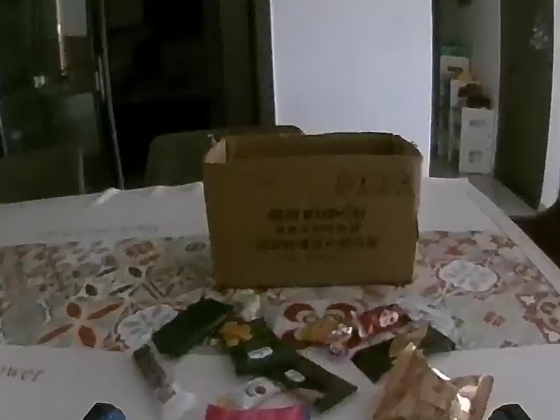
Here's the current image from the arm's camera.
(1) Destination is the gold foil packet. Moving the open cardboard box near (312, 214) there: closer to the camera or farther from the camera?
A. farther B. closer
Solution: B.
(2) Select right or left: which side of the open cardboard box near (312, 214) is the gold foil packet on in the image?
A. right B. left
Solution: A.
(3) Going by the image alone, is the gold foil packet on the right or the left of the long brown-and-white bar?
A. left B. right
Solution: B.
